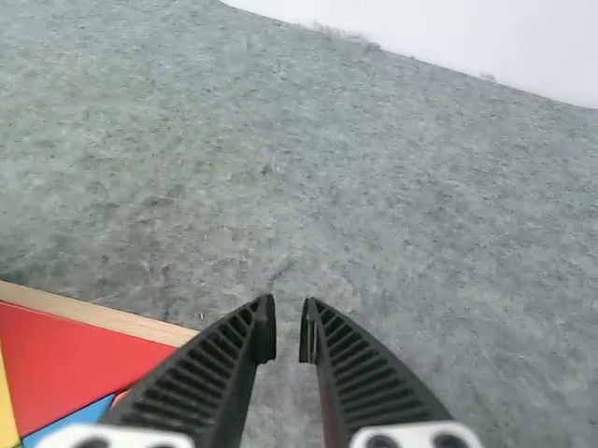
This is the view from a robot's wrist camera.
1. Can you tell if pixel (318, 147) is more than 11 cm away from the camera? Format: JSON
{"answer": true}
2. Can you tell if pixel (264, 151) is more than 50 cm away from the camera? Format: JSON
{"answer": false}
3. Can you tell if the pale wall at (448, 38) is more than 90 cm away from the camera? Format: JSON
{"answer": false}
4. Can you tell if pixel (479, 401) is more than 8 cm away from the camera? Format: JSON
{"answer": true}
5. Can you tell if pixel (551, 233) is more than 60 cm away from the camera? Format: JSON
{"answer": false}
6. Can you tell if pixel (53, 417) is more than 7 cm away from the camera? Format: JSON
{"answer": true}
